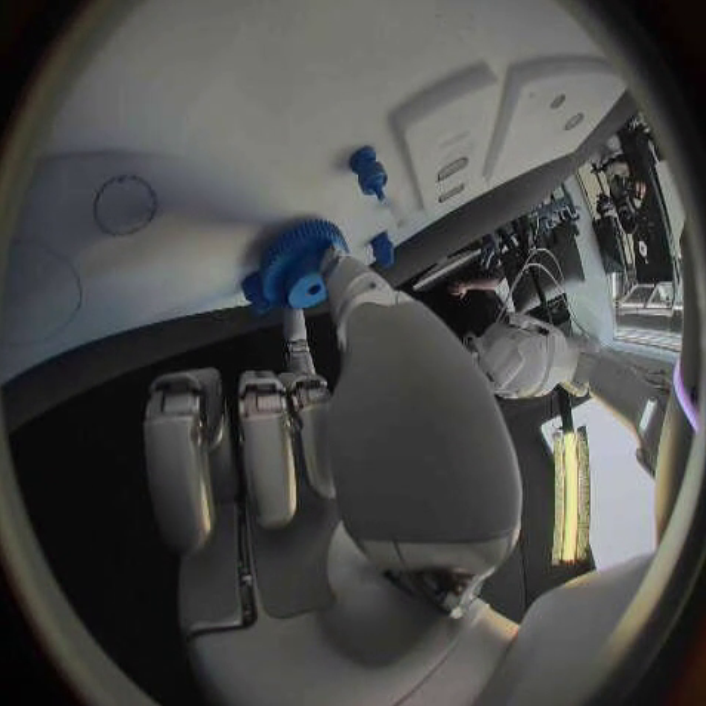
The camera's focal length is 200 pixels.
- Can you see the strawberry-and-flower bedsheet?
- No.
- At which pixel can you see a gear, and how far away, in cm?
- <293, 264>, 12cm
